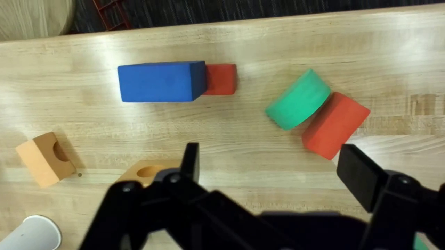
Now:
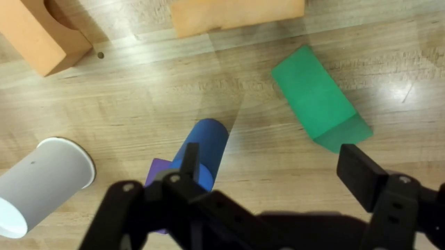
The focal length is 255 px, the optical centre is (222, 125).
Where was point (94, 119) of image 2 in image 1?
[68, 208]
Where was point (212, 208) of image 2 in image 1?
on the gripper
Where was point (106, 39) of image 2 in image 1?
[85, 167]
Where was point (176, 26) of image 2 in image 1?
hidden
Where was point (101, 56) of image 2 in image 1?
[80, 175]
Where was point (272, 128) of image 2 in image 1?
hidden
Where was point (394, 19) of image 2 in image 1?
[233, 187]
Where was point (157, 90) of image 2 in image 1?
hidden
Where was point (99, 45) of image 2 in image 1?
[80, 169]
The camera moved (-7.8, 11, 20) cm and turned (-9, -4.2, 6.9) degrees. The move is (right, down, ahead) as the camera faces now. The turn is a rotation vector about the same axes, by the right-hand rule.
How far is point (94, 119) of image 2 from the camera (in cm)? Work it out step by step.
Same point in image 1: (68, 208)
Lens distortion: small
Without the rotation = (68, 208) rotated by (9, 4.2, -6.9) degrees = (106, 179)
Shift in y = 179 - 119 = 60 px
Pixels from centre = 179 - 125 = 54 px
Depth = (focal length * move down - pixels from centre * move ahead) / shift = (255 * 11 - 54 * 20) / 60 = (2805 - 1080) / 60 = 1725 / 60 = 28.8 cm
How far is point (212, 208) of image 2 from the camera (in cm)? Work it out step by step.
Same point in image 1: it moves with the camera, so can't triangulate
Depth by eye ≈ 8.7 cm
